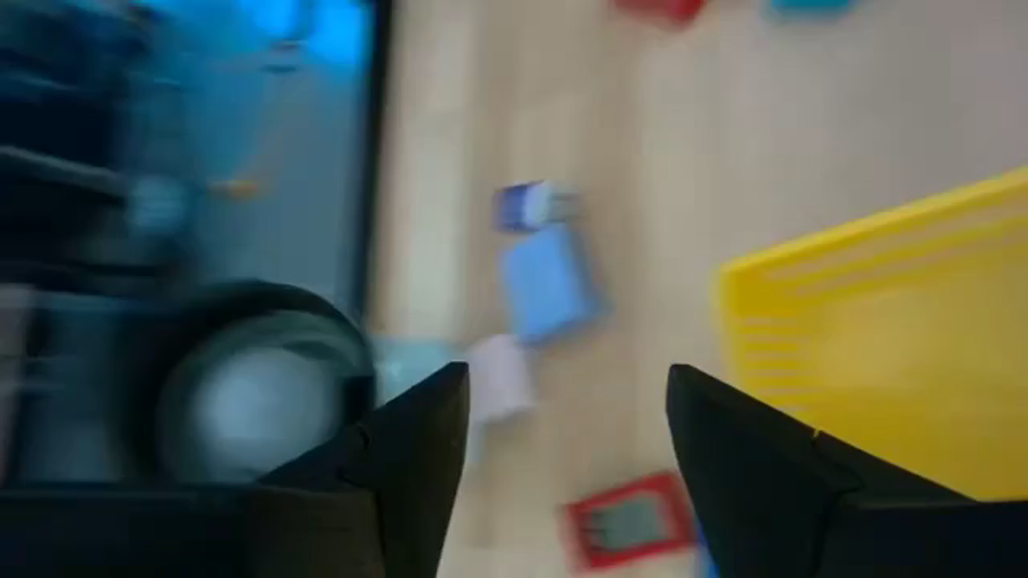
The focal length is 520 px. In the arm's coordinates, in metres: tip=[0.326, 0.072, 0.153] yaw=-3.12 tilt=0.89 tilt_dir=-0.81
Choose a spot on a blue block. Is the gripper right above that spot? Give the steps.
Blue block: pixel (548, 283)
Spot straight below the gripper: (778, 409)
Error right in the picture: about -0.102 m
Error up in the picture: about 0.071 m
Picture right, in the arm's axes = (cos(yaw), sin(yaw)) = (cos(-3.12), sin(-3.12)) = (-1.000, -0.022)
Picture up, in the arm's axes = (-sin(yaw), cos(yaw)) = (0.022, -1.000)
Move = error right * picture right + error up * picture up = -0.102 * (-1.000, -0.022) + 0.071 * (0.022, -1.000) = (0.104, -0.069) m
Target = tip + move = (0.326, 0.072) + (0.104, -0.069) = (0.430, 0.003) m
Distance to move = sqrt(0.104^2 + (-0.069)^2) = 0.125 m
Lined up (within 0.02 m)? 0.125 >= 0.02, so no
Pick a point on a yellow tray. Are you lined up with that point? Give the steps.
Yellow tray: pixel (876, 310)
Spot straight below the gripper: (778, 409)
Error right in the picture: about 0.043 m
Error up in the picture: about 0.038 m
Picture right, in the arm's axes = (cos(yaw), sin(yaw)) = (cos(-3.12), sin(-3.12)) = (-1.000, -0.022)
Picture up, in the arm's axes = (-sin(yaw), cos(yaw)) = (0.022, -1.000)
Move = error right * picture right + error up * picture up = 0.043 * (-1.000, -0.022) + 0.038 * (0.022, -1.000) = (-0.042, -0.039) m
Target = tip + move = (0.326, 0.072) + (-0.042, -0.039) = (0.284, 0.033) m
Distance to move = sqrt((-0.042)^2 + (-0.039)^2) = 0.057 m
Lined up (within 0.02 m)? 0.057 >= 0.02, so no
